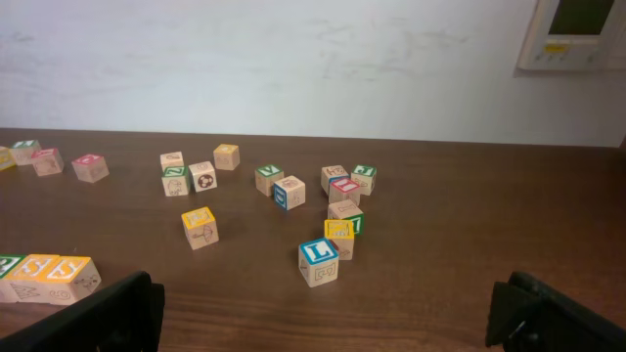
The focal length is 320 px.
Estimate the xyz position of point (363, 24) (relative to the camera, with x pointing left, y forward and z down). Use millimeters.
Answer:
(-89, 530, -252)

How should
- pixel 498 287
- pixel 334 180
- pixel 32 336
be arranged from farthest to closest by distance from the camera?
pixel 334 180, pixel 498 287, pixel 32 336

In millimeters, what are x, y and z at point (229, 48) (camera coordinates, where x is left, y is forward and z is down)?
(142, 557, -223)

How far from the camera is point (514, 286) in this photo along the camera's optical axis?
0.081 metres

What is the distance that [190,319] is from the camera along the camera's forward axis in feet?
0.909

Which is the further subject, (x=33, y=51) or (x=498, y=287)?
(x=33, y=51)

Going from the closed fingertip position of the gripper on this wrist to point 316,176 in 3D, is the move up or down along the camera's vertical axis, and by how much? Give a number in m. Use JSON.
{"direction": "up", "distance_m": 0.032}

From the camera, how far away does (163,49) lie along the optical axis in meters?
0.562

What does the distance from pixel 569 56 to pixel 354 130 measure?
38.1 cm

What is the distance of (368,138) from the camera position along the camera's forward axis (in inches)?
24.75

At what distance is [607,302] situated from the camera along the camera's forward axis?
296mm

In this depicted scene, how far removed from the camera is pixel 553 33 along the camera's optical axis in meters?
0.516

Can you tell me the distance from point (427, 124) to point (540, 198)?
230 millimetres

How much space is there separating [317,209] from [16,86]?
643 millimetres

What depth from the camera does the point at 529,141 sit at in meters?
0.613

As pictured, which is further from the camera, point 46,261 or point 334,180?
point 334,180

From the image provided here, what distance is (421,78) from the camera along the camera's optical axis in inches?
22.30

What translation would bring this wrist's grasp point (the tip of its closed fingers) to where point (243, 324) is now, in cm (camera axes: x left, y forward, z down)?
(5.8, 17.8, 9.4)

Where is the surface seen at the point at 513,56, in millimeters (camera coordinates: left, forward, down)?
(-349, 541, -204)

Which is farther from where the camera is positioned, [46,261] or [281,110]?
[281,110]

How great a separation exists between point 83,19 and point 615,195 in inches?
35.21

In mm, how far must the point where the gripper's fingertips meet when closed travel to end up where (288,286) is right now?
229

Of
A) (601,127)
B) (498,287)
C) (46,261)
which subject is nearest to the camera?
(498,287)

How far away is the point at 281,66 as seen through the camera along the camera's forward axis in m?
0.567

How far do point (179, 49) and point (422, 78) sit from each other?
435 mm

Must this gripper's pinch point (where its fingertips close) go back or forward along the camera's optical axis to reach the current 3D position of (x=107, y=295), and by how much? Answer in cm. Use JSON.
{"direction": "back", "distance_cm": 2.6}

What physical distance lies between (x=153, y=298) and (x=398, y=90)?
568 mm
